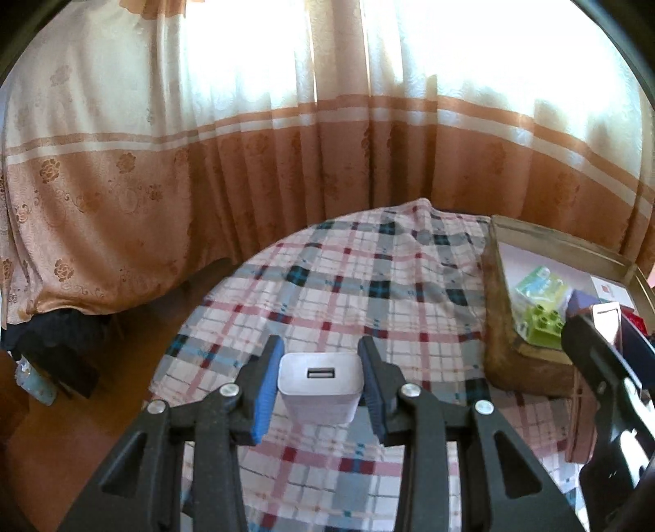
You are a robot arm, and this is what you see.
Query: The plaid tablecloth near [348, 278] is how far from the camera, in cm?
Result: 25.1 cm
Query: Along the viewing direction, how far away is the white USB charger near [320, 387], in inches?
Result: 3.8 in
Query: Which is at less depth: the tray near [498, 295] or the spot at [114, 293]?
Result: the tray near [498, 295]
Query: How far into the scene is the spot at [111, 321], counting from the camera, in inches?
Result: 33.3 in
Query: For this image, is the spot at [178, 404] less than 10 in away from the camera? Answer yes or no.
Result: yes
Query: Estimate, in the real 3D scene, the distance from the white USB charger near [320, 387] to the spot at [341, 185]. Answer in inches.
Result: 23.8 in
